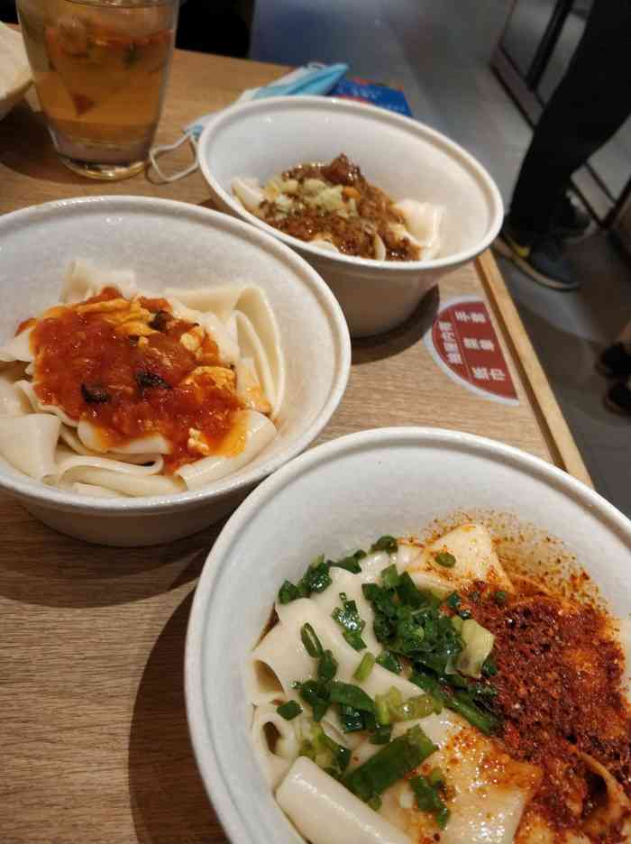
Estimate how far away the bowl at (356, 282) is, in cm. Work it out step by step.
Endpoints: (214, 114), (416, 308)
True size ≈ 16.8 cm
Size in the image = √((416 - 214)² + (308 - 114)²) = 280 px
Focal length ≈ 660 px
Depth = focal length × true size / size in the image = 660 × 16.8 / 280 = 39.6 cm
